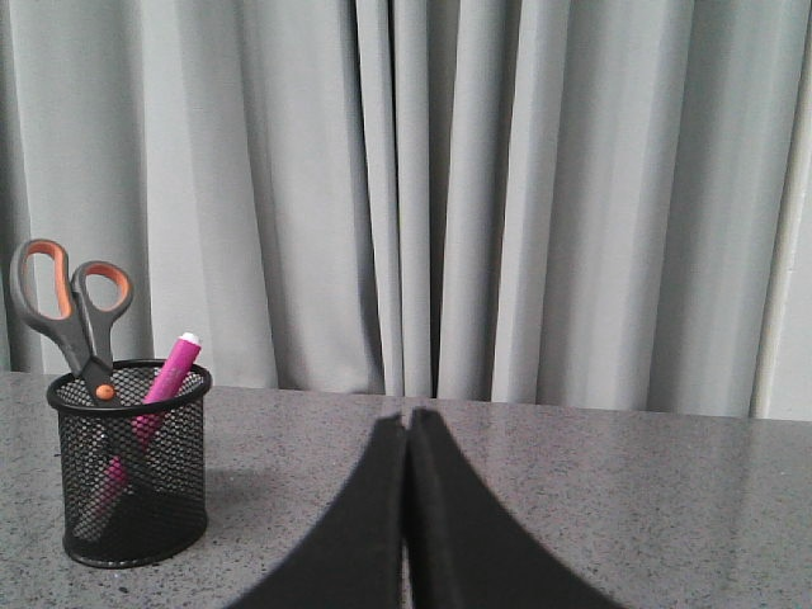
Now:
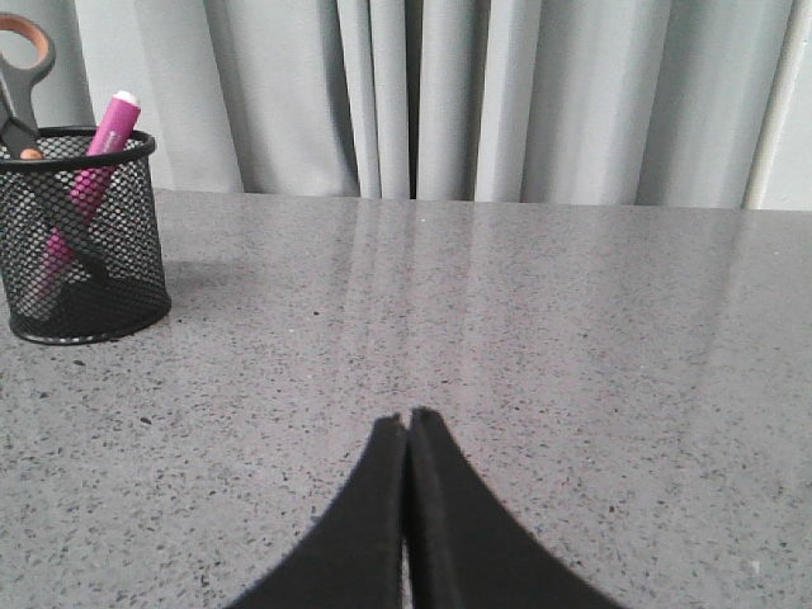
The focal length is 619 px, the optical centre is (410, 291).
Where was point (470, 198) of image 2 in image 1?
[487, 399]
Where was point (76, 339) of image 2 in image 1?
[122, 562]
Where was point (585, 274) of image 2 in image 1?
[597, 494]
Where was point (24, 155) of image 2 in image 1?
[100, 391]
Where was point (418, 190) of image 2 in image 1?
[438, 389]
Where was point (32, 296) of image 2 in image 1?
[89, 517]
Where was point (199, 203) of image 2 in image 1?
[237, 401]
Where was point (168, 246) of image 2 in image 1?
[208, 453]
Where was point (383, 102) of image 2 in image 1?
[409, 311]
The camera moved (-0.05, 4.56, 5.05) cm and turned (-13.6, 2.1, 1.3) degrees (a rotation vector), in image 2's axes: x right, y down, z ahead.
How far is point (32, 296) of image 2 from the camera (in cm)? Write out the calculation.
In image 1: (89, 517)
Lens distortion: small
Corrected for the turn = (89, 517) rotated by (13.6, -2.1, -1.3) degrees = (82, 371)
Shift in y = 371 - 296 = 75 px
Pixels from centre = 371 - 291 = 80 px
Depth = (focal length * move down - pixels from centre * move ahead) / shift = (619 * 4.56 - 80 * 5.05) / 75 = (2822.64 - 404) / 75 = 2418.64 / 75 = 32.2 cm
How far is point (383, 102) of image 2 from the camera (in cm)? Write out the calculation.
In image 1: (409, 311)
Lens distortion: small
Corrected for the turn = (409, 311) rotated by (13.6, -2.1, -1.3) degrees = (385, 162)
Shift in y = 162 - 102 = 60 px
Pixels from centre = 162 - 291 = -129 px
Depth = (focal length * move down - pixels from centre * move ahead) / shift = (619 * 4.56 - (-129) * 5.05) / 60 = (2822.64 - (-651.45)) / 60 = 3474.09 / 60 = 57.9 cm
